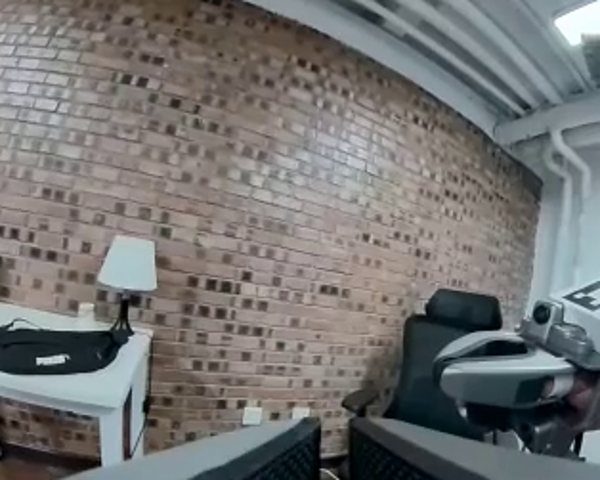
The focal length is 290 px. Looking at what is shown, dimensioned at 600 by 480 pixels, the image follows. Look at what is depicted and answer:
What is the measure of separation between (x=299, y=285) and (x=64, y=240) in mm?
1028

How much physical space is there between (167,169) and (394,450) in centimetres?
128.6

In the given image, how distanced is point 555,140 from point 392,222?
4.175ft

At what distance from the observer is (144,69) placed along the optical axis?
1127mm

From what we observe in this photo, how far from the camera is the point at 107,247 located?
42.20 inches

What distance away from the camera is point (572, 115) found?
4.326 feet

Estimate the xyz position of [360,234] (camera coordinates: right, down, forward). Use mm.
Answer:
(304, -33, 1445)

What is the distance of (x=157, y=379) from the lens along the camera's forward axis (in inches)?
43.47

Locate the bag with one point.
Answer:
(29, 350)

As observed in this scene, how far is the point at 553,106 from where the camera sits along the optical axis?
4.732 ft

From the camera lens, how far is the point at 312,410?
132.8 centimetres

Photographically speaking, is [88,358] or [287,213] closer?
[88,358]

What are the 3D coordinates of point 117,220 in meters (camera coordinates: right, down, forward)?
(-0.738, -0.093, 1.088)

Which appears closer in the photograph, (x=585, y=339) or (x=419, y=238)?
(x=585, y=339)

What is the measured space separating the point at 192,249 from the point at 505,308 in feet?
7.247

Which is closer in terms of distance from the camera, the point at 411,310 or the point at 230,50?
the point at 230,50

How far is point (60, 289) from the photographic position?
99.7 cm

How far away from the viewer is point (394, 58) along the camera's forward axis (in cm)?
152.7
